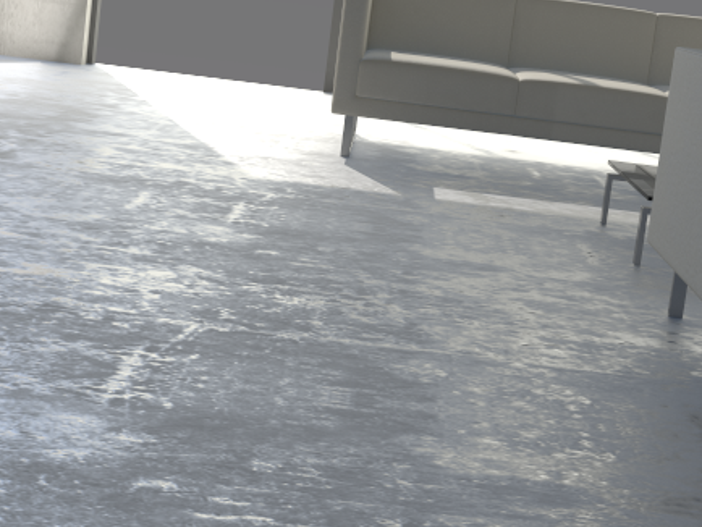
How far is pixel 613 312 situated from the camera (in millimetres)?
3133

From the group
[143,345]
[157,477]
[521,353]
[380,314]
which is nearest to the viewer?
[157,477]

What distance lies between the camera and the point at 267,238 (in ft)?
11.5

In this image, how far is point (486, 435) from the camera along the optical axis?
7.17 feet

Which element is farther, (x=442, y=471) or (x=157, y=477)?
(x=442, y=471)

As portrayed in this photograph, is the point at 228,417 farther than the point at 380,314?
No

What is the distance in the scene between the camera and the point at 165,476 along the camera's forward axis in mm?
1880

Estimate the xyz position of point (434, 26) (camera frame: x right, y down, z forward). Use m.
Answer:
(0.33, -0.94, 5.63)

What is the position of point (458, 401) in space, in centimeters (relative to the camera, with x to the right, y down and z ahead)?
(18, 22, 234)

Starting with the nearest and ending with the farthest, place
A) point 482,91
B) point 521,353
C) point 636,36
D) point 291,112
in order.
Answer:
point 521,353 → point 482,91 → point 636,36 → point 291,112

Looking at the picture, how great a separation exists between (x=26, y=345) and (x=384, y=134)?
12.3 ft

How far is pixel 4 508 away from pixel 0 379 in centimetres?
50

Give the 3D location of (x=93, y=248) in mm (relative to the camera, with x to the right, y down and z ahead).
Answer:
(-559, -36, 3172)

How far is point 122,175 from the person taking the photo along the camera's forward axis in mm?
4179

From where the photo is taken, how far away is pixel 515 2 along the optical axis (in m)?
5.61

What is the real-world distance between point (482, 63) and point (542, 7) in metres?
0.45

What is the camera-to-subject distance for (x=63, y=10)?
7.45 m

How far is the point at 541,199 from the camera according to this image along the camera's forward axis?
470cm

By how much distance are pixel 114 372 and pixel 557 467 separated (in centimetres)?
71

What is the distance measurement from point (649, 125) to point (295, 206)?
5.44ft

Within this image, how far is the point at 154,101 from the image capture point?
6.23 meters

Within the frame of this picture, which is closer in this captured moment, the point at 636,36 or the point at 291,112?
the point at 636,36

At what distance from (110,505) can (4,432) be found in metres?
0.28
